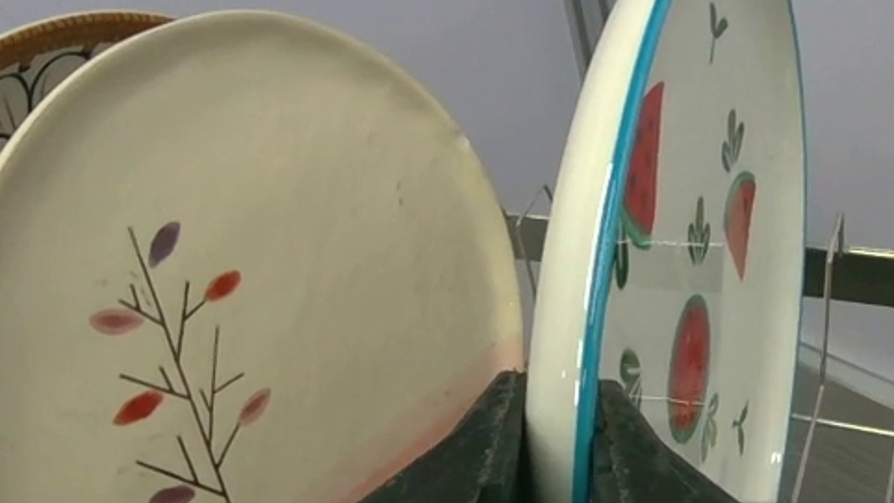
If only the left half of the picture were kept, would the part of the white round dish at [668, 301] be cropped out?
Answer:
Yes.
If the camera wanted to lean toward the plate at [230, 318], which way would it lean, left or right?
Answer:
Left.
